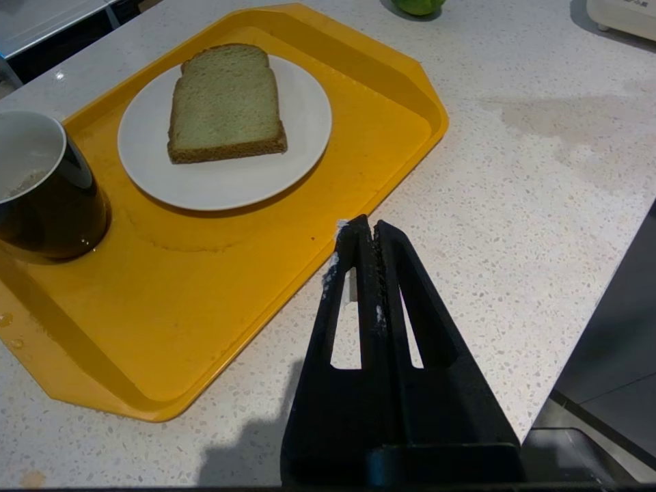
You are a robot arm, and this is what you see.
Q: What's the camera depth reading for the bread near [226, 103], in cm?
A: approx. 43 cm
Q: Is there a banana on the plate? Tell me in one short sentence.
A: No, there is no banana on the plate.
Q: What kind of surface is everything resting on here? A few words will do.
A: A speckled white countertop
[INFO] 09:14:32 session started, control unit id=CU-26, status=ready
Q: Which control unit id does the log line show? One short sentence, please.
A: The control unit id is CU-26.
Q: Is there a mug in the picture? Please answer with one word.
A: Yes
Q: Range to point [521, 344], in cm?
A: approx. 34 cm
